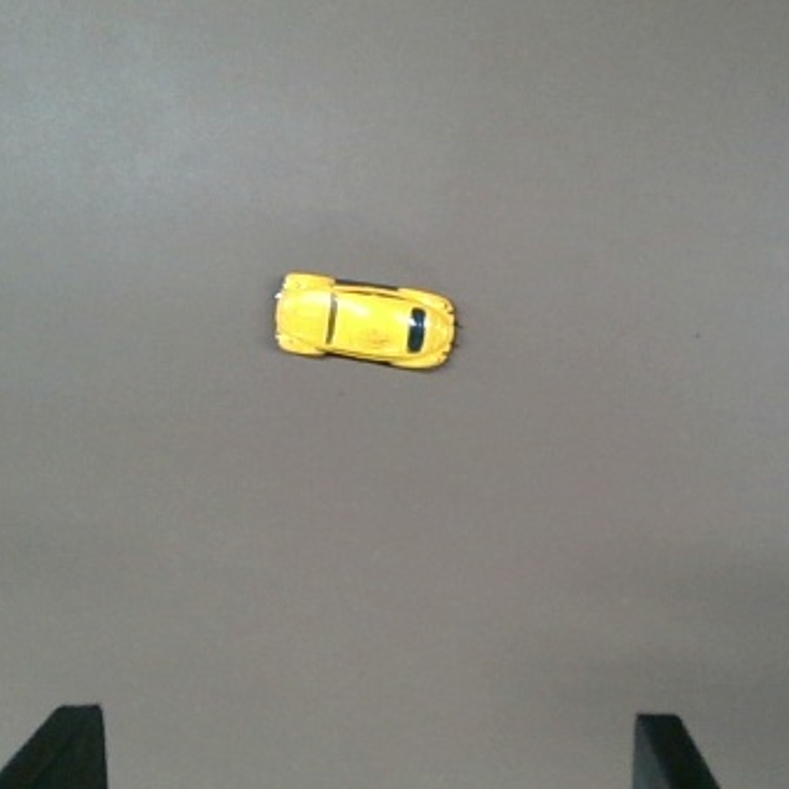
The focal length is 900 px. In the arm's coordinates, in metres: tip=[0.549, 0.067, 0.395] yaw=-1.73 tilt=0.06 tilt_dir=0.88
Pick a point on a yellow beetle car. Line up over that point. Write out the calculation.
Yellow beetle car: at (387, 324)
Where the gripper would land: (445, 445)
Error right in the image ≈ -0.032 m
Error up in the image ≈ 0.075 m
Image right, in the arm's axes = (cos(yaw), sin(yaw)) = (cos(-1.73), sin(-1.73)) = (-0.159, -0.987)
Image up, in the arm's axes = (-sin(yaw), cos(yaw)) = (0.987, -0.159)
Move = error right * image right + error up * image up = -0.032 * (-0.159, -0.987) + 0.075 * (0.987, -0.159) = (0.079, 0.020) m
New position = tip + move = (0.549, 0.067) + (0.079, 0.020) = (0.628, 0.087) m
Length of the move = sqrt(0.079^2 + 0.020^2) = 0.081 m
Lined up before the move (within 0.02 m)? 0.081 >= 0.02, so no
